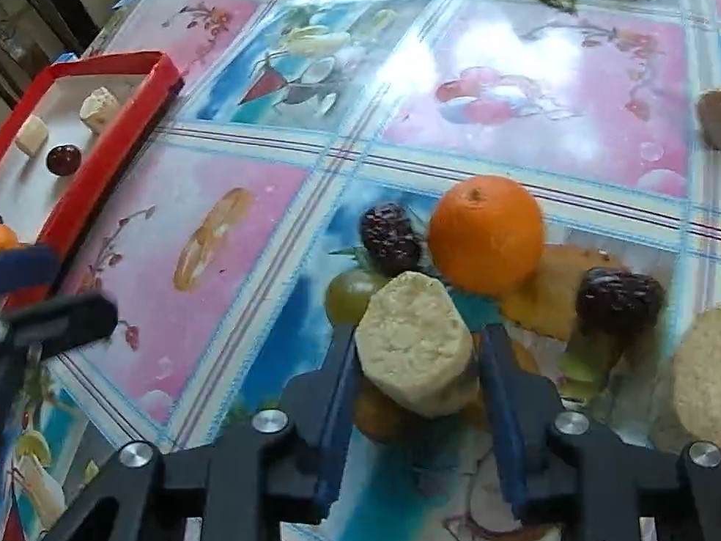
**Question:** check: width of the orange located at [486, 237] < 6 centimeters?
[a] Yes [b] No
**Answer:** a

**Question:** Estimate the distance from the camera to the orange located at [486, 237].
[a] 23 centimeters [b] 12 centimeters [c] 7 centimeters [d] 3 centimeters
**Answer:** b

